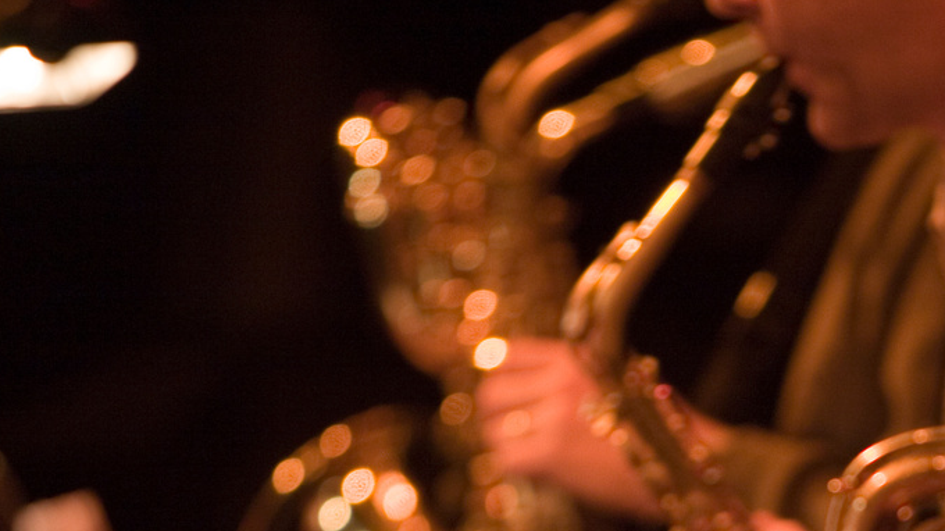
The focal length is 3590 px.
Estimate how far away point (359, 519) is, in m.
2.723
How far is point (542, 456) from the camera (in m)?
2.412
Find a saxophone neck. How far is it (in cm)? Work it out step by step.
Location: (667, 218)
Edges: (576, 345), (780, 66)
Apparent size = √((780 - 576)² + (345 - 66)²) = 346 px
True size ≈ 22.0 cm
Distance = focal length · true size / apparent size = 3590 · 22.0 / 346 = 228.3 cm
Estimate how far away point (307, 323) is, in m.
3.175
